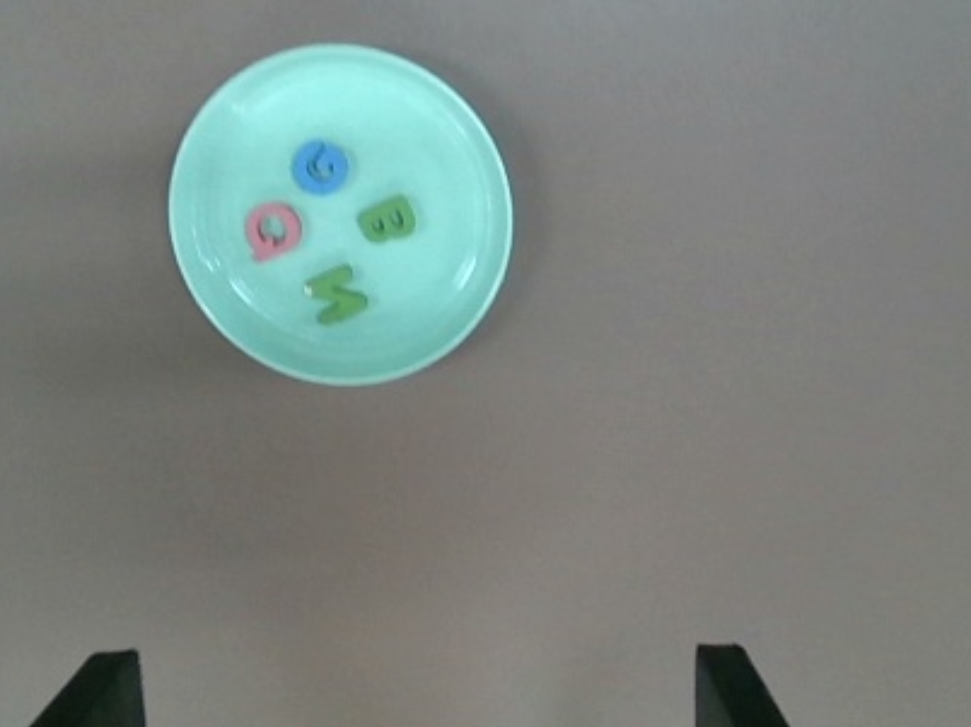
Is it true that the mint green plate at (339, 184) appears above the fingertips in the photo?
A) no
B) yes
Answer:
B
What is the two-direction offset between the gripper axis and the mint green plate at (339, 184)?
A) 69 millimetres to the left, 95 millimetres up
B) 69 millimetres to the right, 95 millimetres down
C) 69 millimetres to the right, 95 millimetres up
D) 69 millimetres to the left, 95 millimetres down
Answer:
A
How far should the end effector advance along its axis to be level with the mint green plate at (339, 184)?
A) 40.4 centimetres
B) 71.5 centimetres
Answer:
A
